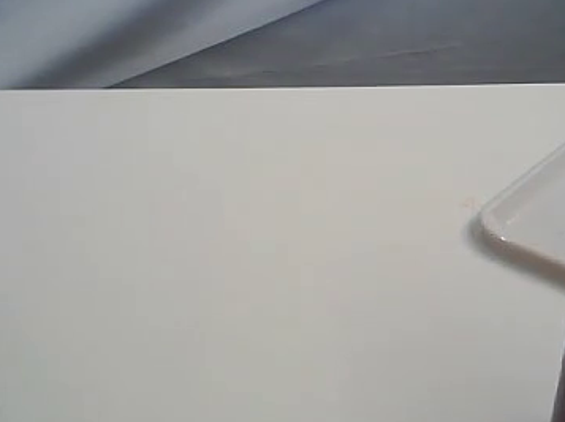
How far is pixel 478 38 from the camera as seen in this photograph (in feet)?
4.21

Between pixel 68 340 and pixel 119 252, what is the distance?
81mm

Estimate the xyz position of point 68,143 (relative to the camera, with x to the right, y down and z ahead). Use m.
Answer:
(-0.168, -0.054, 0.617)

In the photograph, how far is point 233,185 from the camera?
557 mm

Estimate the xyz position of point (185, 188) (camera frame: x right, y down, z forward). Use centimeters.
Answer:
(-6.8, -1.6, 55.3)

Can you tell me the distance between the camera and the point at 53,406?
0.38 metres

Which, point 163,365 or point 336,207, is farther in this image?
point 336,207

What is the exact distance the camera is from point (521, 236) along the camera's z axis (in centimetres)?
49.5

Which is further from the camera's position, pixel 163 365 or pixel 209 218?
pixel 209 218

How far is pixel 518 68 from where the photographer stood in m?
1.32

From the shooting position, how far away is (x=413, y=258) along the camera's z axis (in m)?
0.48

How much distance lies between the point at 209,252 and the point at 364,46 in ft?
2.77

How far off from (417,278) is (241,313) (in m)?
0.11

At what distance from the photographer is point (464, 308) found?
0.44 m

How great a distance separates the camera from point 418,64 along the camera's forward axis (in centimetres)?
129.1

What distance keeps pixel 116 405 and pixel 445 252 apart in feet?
0.72

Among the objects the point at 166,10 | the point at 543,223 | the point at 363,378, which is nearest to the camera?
the point at 363,378

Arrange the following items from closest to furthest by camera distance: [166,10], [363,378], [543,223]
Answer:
1. [363,378]
2. [543,223]
3. [166,10]

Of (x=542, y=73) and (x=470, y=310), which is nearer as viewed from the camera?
(x=470, y=310)

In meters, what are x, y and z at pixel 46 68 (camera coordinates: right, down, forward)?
(-0.347, -0.210, 1.150)

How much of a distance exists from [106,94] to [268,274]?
307 millimetres

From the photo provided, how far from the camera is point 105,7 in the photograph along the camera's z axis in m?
1.13

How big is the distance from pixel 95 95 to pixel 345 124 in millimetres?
227
